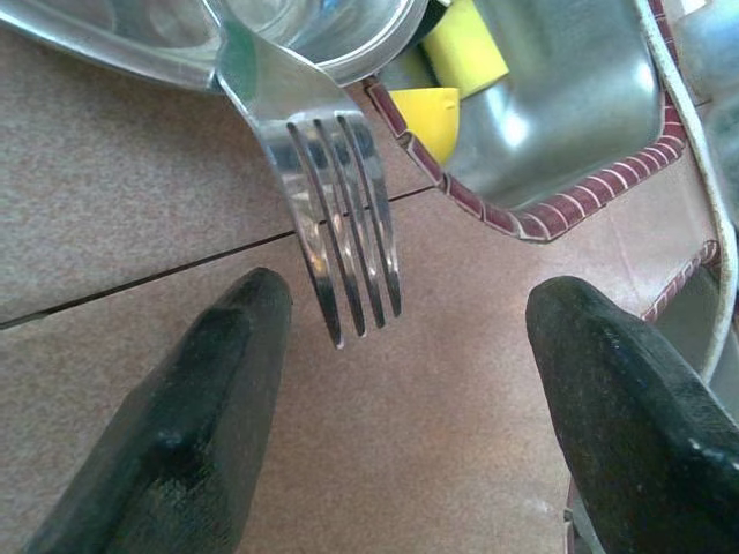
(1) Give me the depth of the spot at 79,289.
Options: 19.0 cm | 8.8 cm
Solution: 8.8 cm
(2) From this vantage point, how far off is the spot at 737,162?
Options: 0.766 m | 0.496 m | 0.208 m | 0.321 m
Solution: 0.321 m
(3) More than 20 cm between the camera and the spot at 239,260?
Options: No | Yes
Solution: No
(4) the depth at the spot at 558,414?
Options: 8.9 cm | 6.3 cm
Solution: 8.9 cm
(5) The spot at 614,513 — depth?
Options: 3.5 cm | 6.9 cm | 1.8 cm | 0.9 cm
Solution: 6.9 cm
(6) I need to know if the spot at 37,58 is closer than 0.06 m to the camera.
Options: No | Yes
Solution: No
